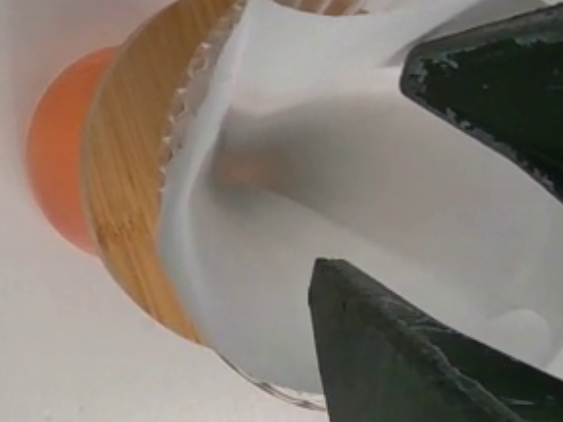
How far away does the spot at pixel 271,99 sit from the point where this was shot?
Measured from the camera, the spot at pixel 271,99 is 6.3in away.

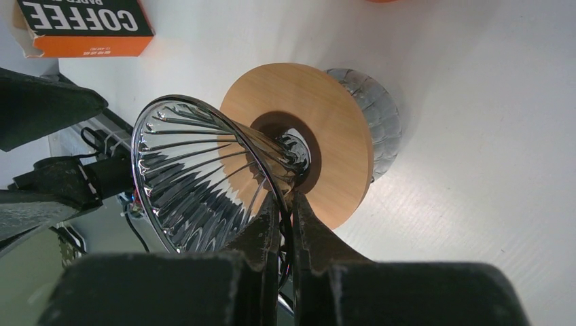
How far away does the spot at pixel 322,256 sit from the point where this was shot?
Measured from the camera, the spot at pixel 322,256 is 2.8in away.

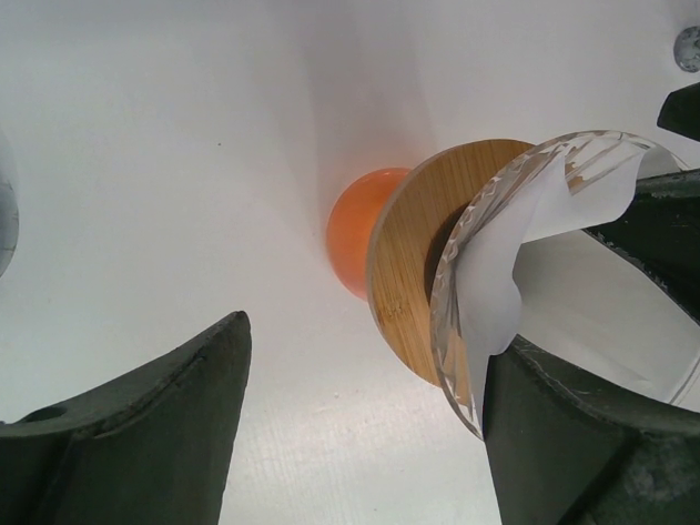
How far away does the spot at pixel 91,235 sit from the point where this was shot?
Measured from the camera, the spot at pixel 91,235 is 11.1in away.

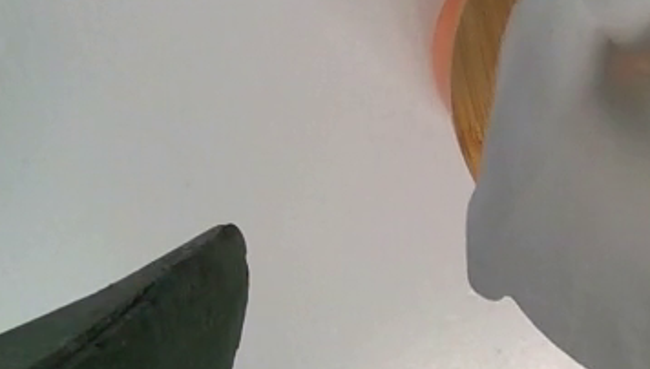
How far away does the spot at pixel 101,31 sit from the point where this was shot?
Measured from the camera, the spot at pixel 101,31 is 12.6in away.

